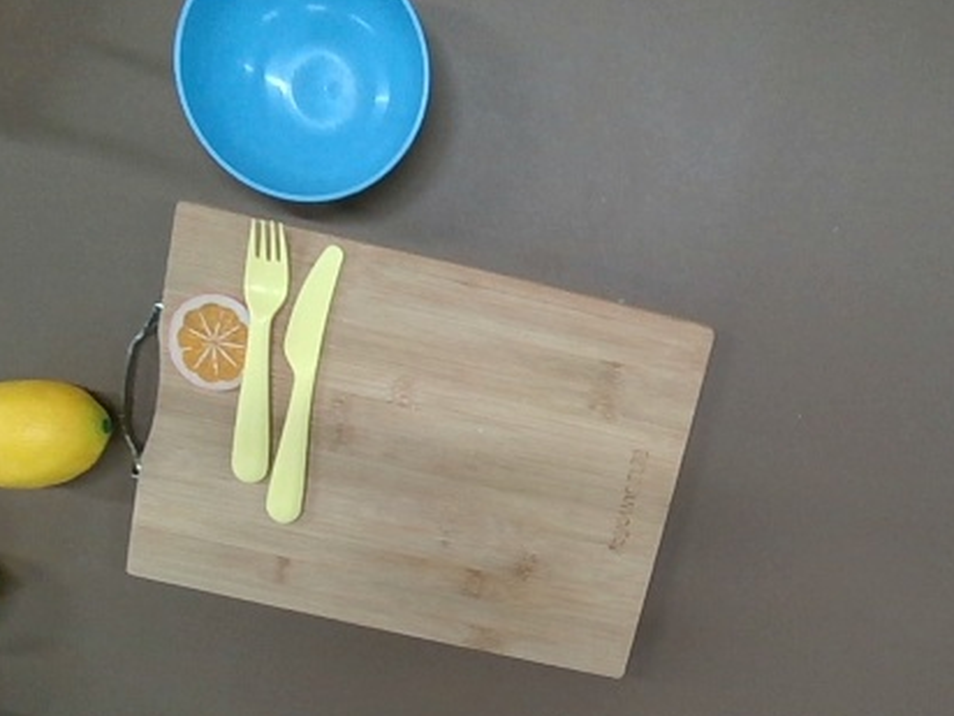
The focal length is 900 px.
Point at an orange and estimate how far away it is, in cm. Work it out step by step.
Position in the image: (207, 325)
Opposite edges: (201, 386), (212, 296)
Apparent size = sqrt((212 - 201)**2 + (386 - 296)**2) = 91 px
Physical size ~ 5.5 cm
Depth = focal length * physical size / apparent size = 900 * 5.5 / 91 = 54.4 cm
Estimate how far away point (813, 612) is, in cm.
60.5
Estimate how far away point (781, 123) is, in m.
0.538
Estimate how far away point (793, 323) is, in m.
0.564
